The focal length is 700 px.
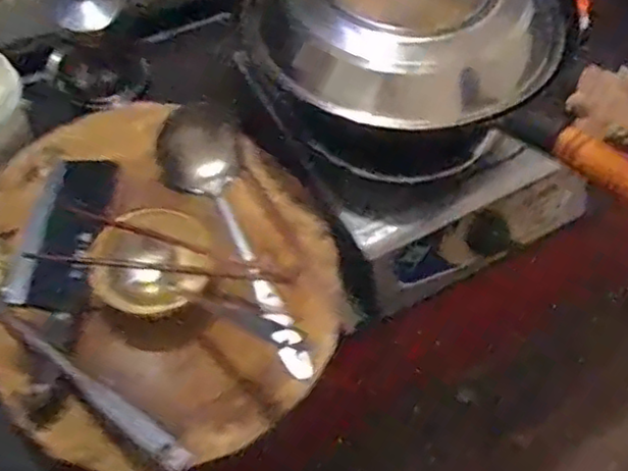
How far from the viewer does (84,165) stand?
2.528 ft

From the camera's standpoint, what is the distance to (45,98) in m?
0.86

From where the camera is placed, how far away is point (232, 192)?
30.15 inches

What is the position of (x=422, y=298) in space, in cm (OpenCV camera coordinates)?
(11.8, 6.8, 75.5)

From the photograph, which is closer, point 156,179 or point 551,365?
point 156,179

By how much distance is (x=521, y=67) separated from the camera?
2.342 feet

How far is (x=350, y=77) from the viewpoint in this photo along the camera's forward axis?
0.72 metres

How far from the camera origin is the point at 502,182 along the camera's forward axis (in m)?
0.77

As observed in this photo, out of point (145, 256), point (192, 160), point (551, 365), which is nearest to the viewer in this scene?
point (145, 256)

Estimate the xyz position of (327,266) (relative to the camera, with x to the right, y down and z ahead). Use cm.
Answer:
(1.5, 3.3, 73.4)

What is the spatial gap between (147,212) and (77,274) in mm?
90

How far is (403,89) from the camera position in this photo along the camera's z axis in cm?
72.7

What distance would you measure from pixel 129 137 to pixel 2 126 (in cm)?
16.9

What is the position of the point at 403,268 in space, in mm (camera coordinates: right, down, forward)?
(94, 35, 736)

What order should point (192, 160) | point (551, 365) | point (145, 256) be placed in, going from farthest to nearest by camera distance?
1. point (551, 365)
2. point (192, 160)
3. point (145, 256)

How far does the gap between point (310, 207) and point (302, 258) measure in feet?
0.19

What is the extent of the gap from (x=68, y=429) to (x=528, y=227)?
532 millimetres

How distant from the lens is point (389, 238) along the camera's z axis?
28.95 inches

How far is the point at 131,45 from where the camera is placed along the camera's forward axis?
0.93 meters

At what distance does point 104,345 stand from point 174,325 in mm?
68

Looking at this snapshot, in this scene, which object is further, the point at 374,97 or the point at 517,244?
the point at 517,244

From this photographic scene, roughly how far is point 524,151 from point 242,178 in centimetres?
31.8
